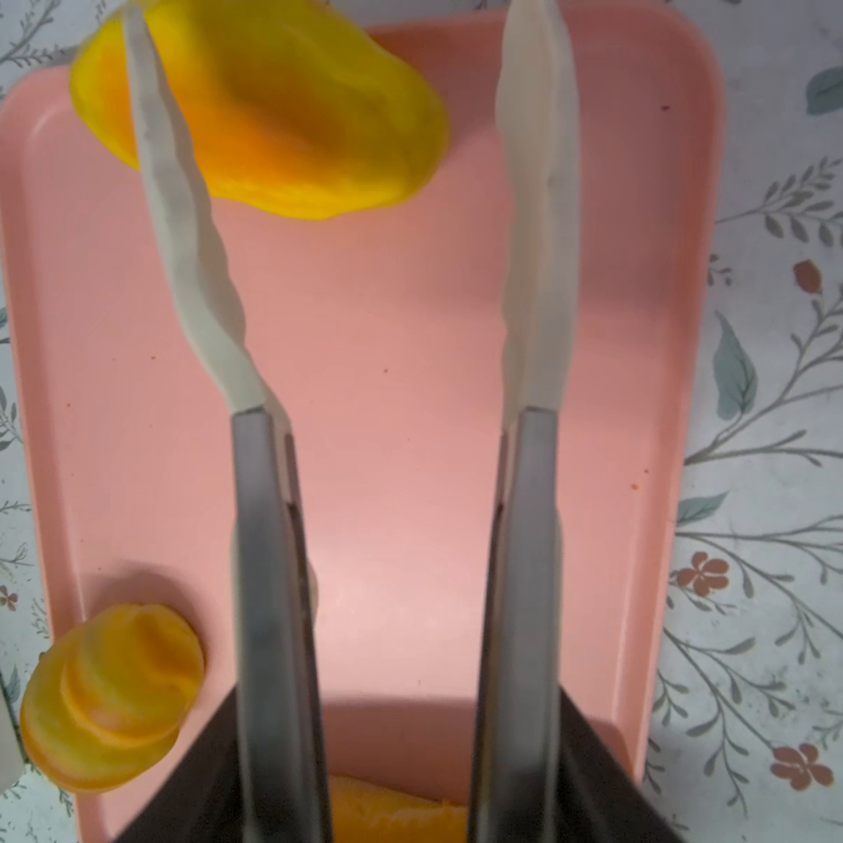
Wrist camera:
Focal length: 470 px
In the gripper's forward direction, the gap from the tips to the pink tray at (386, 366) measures 10.4 centimetres.
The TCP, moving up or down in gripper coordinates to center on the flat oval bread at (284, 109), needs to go 9.8 centimetres up.
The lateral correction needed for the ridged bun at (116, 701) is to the left.
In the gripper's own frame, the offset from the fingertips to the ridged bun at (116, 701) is 11.4 centimetres left, 9.9 centimetres down and 6.2 centimetres forward.
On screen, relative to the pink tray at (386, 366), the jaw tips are lower.
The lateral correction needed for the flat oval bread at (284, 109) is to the left.
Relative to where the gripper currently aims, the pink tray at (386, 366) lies 0.3 centimetres left and 2.1 centimetres up.
